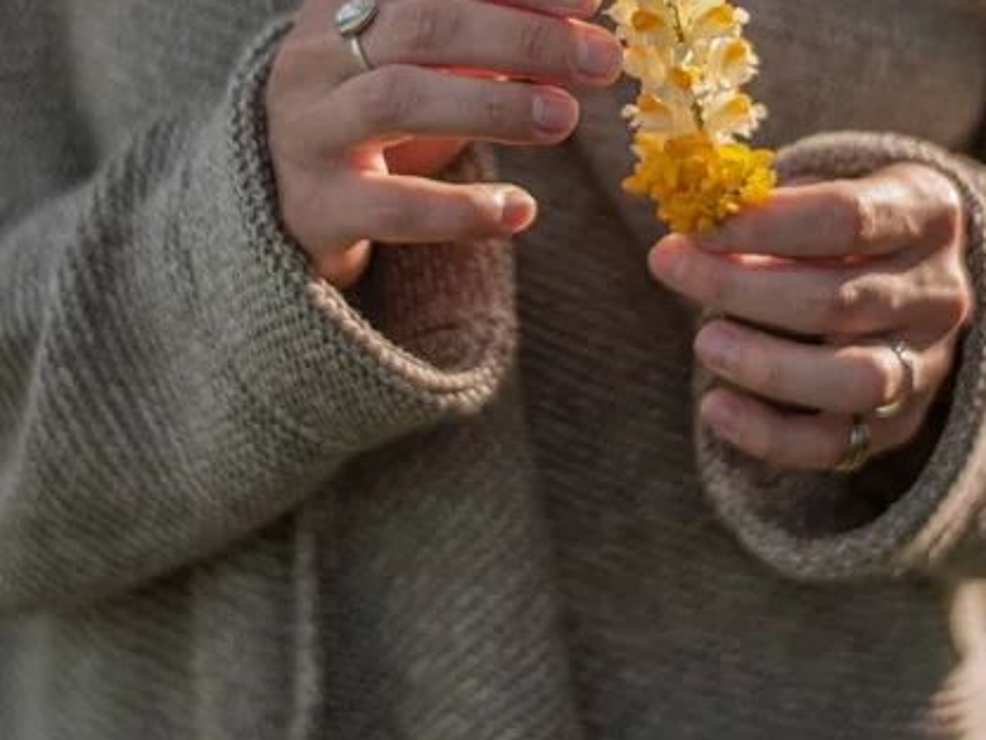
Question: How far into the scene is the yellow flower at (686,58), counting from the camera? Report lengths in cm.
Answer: Approximately 53.6 centimeters

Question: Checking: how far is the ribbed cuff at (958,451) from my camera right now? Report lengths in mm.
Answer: Approximately 593 millimeters

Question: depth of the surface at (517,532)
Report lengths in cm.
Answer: Approximately 59.6 centimeters

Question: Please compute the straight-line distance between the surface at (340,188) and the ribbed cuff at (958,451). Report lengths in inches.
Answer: Approximately 7.0 inches

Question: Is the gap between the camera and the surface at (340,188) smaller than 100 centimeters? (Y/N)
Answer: Y

